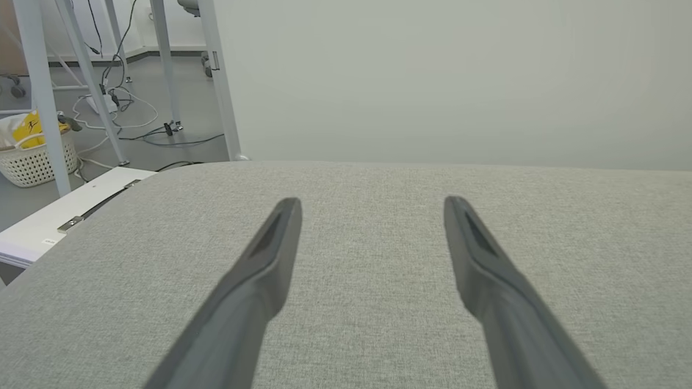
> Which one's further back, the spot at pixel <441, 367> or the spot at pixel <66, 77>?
The spot at pixel <66, 77>, it's more distant.
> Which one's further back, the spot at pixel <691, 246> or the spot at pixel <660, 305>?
The spot at pixel <691, 246>, it's more distant.
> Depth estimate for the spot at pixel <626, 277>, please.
27.2 cm, roughly.
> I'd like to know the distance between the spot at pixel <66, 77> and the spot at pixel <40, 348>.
I get 289.5 cm.
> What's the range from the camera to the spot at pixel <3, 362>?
Close to 24.6 cm.
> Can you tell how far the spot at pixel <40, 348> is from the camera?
That's 25.3 cm.
